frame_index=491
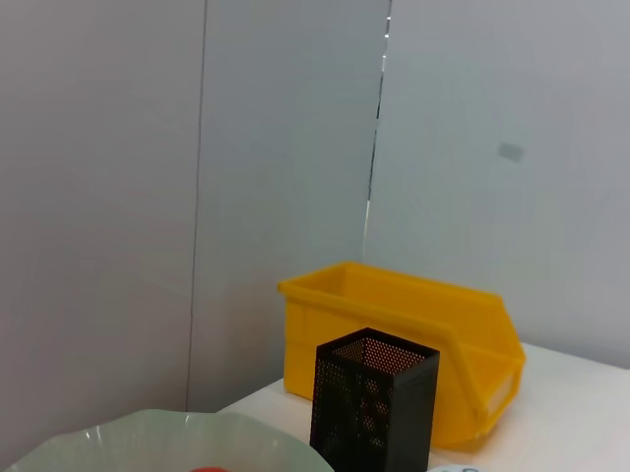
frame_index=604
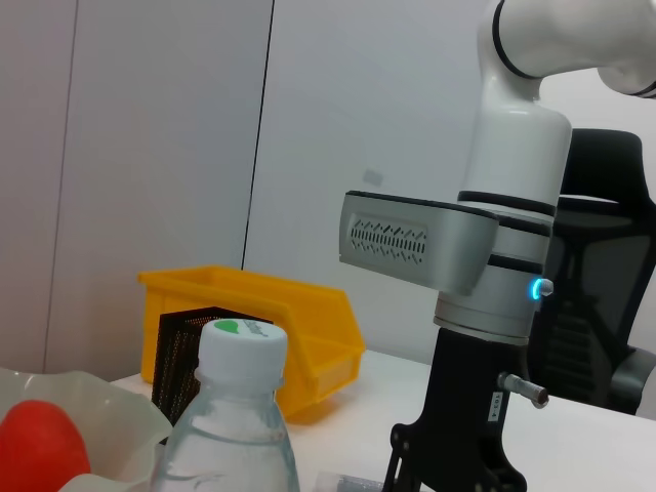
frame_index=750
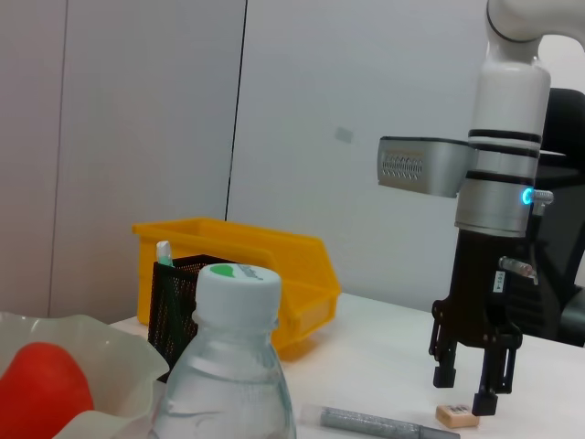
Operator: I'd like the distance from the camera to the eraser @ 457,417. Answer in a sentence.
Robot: The eraser @ 457,417 has a depth from the camera of 48.5 cm.
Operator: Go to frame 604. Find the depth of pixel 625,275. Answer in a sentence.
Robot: Pixel 625,275 sits 163.5 cm from the camera.
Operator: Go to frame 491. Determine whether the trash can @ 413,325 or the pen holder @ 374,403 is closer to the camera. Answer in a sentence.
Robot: Depth-wise, of the trash can @ 413,325 and the pen holder @ 374,403, the nearer is the pen holder.
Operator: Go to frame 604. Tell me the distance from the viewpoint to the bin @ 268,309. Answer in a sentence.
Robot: The camera is separated from the bin @ 268,309 by 59.1 cm.
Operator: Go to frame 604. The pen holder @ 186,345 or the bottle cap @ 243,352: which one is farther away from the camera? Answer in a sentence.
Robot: Comparing how far the pen holder @ 186,345 and the bottle cap @ 243,352 are from the camera, the farther is the pen holder.
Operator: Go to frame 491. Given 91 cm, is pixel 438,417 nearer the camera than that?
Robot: Yes.
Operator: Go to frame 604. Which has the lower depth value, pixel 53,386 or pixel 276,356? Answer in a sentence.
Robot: Depth-wise, of pixel 53,386 and pixel 276,356, the nearer is pixel 276,356.
